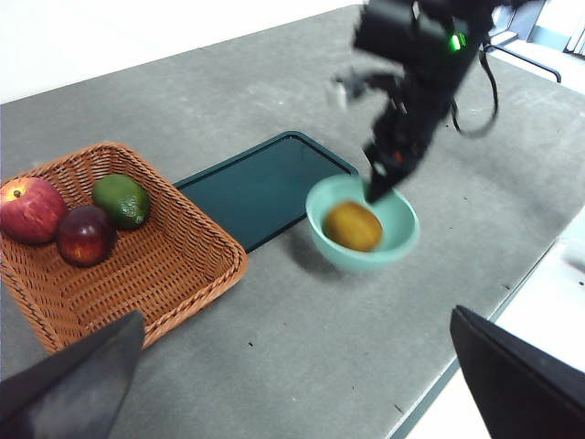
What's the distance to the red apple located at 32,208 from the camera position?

Estimated at 450 millimetres.

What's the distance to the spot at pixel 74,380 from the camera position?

Estimated at 90 millimetres.

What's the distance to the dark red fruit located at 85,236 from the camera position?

Estimated at 444 millimetres.

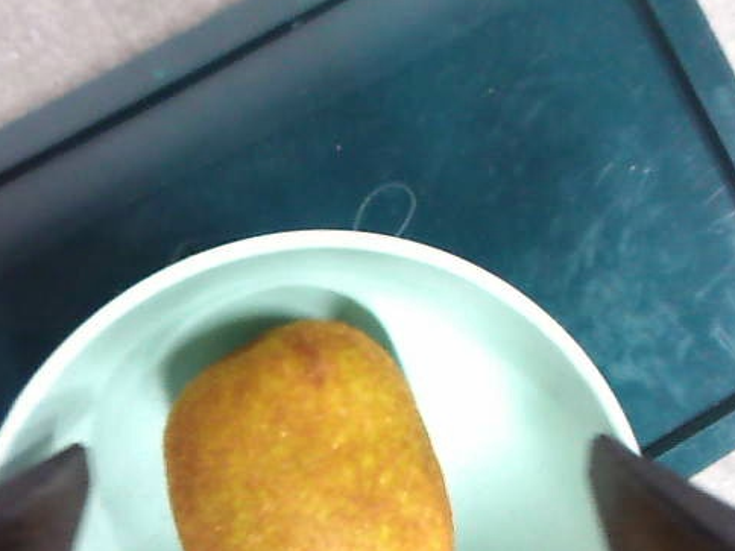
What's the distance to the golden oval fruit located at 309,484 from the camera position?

Estimated at 131 millimetres.

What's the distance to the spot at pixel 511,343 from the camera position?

Estimated at 147 millimetres.

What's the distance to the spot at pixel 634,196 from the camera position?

Estimated at 191 millimetres.

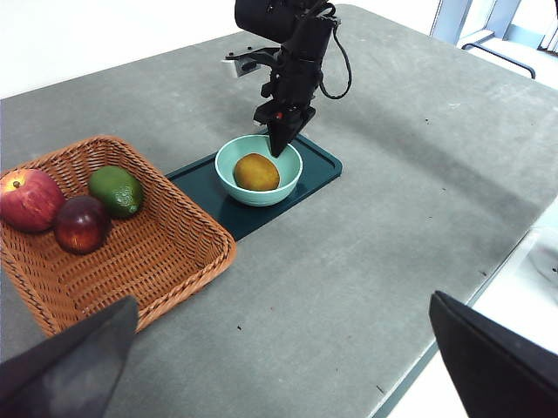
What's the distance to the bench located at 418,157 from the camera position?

Estimated at 683 millimetres.

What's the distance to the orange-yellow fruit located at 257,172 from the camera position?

Estimated at 548 millimetres.

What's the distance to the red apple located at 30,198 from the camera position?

Estimated at 450 millimetres.

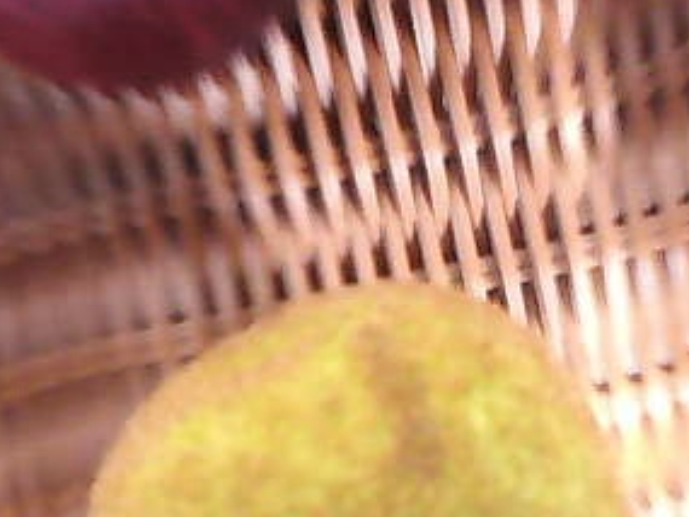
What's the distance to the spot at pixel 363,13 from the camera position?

Estimated at 168 millimetres.

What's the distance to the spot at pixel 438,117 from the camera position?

Estimated at 171 millimetres.

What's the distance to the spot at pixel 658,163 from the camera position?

Estimated at 170 millimetres.

